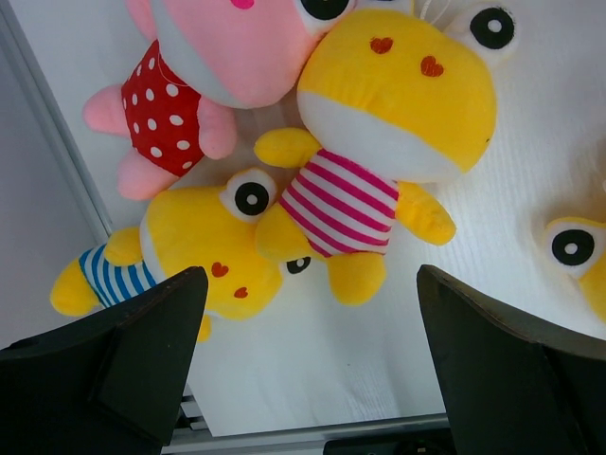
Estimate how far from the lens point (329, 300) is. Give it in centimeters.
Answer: 32.9 cm
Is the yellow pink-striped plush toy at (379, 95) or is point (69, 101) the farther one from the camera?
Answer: point (69, 101)
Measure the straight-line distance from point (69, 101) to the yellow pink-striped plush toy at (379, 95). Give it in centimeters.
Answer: 29.8 cm
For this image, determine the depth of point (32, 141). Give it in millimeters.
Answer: 386 mm
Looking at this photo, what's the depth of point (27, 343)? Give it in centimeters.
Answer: 7.4 cm
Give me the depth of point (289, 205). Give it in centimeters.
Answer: 25.0 cm
